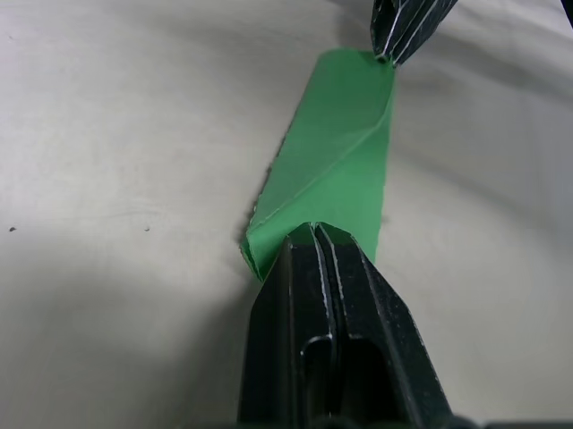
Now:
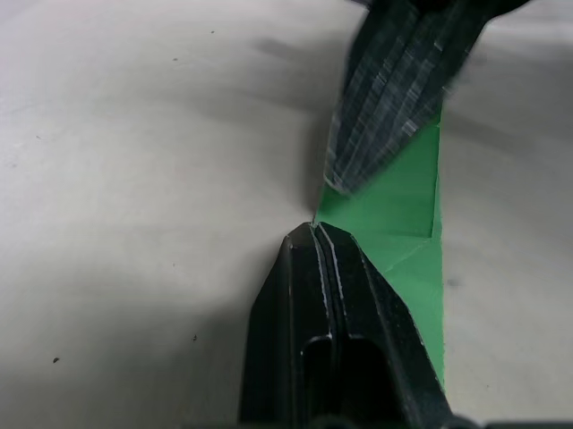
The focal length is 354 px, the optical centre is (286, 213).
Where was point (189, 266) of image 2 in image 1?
[152, 174]
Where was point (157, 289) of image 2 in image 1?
[120, 187]
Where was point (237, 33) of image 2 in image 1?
out of view
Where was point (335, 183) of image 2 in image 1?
moved
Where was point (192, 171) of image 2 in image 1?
[166, 99]
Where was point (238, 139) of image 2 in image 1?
[213, 81]
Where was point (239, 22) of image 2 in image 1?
out of view
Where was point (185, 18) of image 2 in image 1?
out of view
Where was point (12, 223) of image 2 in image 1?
out of view
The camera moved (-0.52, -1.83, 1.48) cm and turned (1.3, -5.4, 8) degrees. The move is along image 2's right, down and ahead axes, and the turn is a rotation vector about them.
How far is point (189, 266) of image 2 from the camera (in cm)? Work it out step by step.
In image 1: (152, 174)
Lens distortion: small
Corrected for the turn = (152, 174) rotated by (-1.3, 5.4, -8) degrees = (186, 199)
Shift in y = 199 - 266 = -67 px
Pixels from centre = 199 - 213 = -14 px
Depth = (focal length * move down - pixels from centre * move ahead) / shift = (354 * (-1.83) - (-14) * 1.48) / (-67) = (-647.82 - (-20.72)) / (-67) = -627.1 / (-67) = 9.4 cm
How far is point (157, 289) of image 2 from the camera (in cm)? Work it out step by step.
In image 1: (120, 187)
Lens distortion: small
Corrected for the turn = (120, 187) rotated by (-1.3, 5.4, -8) degrees = (158, 216)
Shift in y = 216 - 289 = -73 px
Pixels from centre = 216 - 213 = 3 px
Depth = (focal length * move down - pixels from centre * move ahead) / shift = (354 * (-1.83) - 3 * 1.48) / (-73) = (-647.82 - 4.44) / (-73) = -652.26 / (-73) = 8.9 cm
